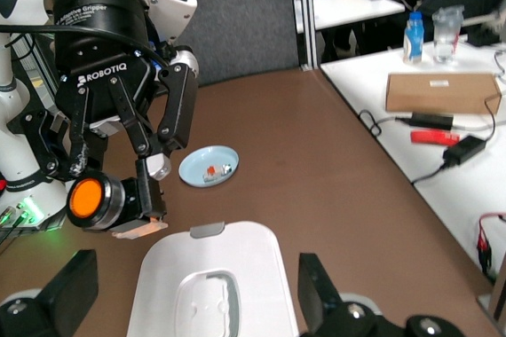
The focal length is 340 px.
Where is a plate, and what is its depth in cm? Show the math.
Position in the image: (195, 165)
Endpoints: (179, 176), (238, 157)
Span in the image = √((238 − 179)² + (176 − 157)²) = 62 px
Physical span ≈ 18.3 cm
Distance from the camera = focal length × physical span ÷ span in the image = 340 × 18.3 ÷ 62 = 100.4 cm
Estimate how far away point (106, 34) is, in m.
0.244
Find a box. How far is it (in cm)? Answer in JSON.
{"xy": [426, 93], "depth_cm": 105.7}
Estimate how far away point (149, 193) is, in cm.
22.2
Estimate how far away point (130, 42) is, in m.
0.252
